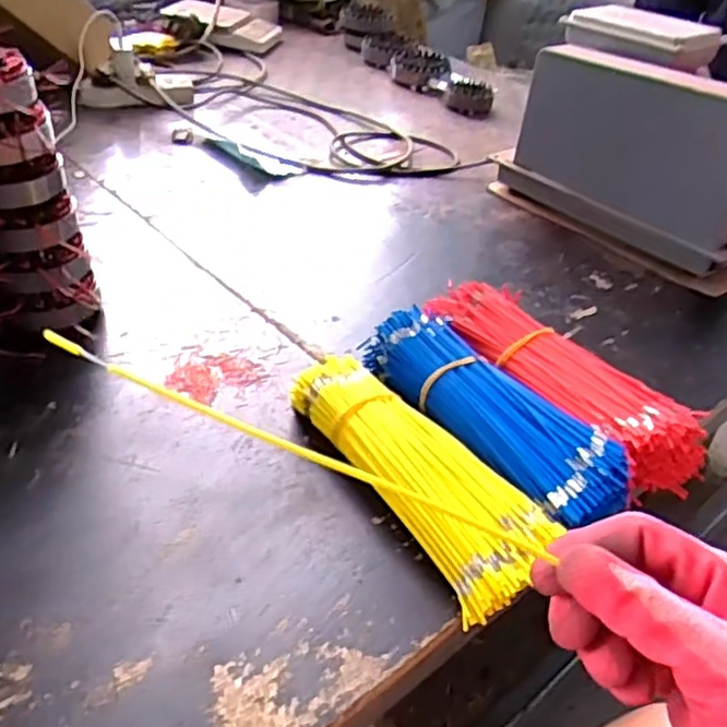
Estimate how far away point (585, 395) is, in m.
0.609
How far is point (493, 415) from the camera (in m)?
0.549
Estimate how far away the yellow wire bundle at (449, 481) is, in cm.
52.8
